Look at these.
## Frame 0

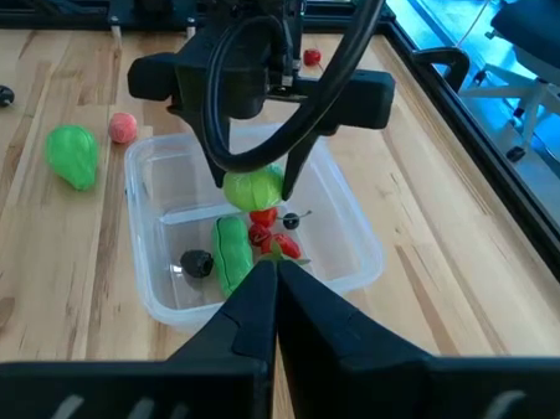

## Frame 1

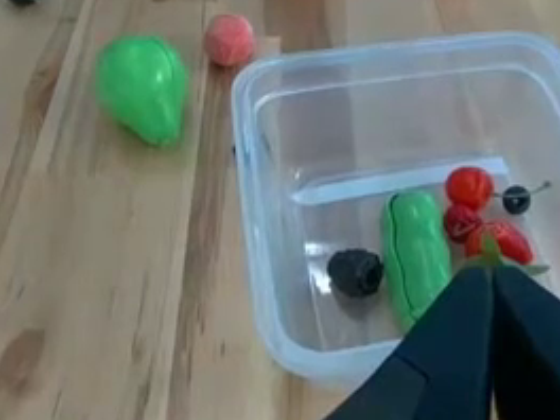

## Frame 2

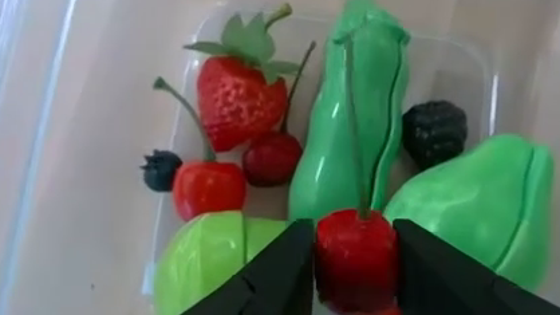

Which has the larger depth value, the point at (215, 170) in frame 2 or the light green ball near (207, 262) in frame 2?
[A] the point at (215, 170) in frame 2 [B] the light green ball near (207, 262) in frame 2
A
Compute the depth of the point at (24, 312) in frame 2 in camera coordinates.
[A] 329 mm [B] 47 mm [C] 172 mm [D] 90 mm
C
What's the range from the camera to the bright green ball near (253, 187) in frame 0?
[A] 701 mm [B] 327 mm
B
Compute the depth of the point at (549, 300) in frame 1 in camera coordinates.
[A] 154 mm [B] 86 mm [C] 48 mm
B
